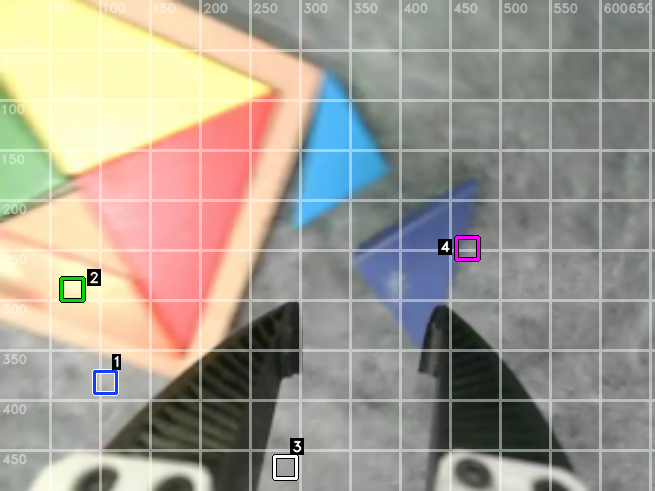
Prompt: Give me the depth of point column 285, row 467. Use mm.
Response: 203 millimetres

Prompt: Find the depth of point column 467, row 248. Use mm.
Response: 162 millimetres

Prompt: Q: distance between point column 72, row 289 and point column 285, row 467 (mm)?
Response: 115 millimetres

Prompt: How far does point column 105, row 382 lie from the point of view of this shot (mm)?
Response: 189 millimetres

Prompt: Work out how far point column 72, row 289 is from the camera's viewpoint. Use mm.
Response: 165 millimetres

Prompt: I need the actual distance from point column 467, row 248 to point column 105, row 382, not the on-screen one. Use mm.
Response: 151 millimetres

